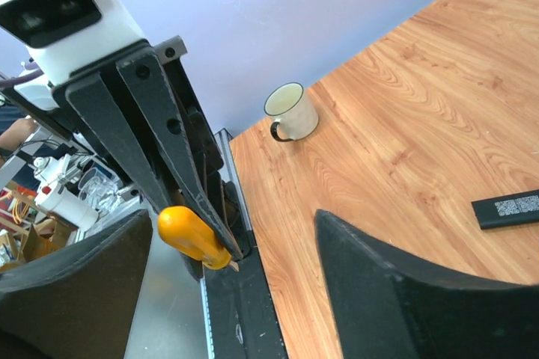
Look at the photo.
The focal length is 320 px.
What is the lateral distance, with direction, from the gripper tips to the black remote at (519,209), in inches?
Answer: Right by 13.3 in.
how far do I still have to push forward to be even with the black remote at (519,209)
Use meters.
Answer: Around 0.129 m.
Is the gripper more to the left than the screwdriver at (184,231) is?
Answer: No.
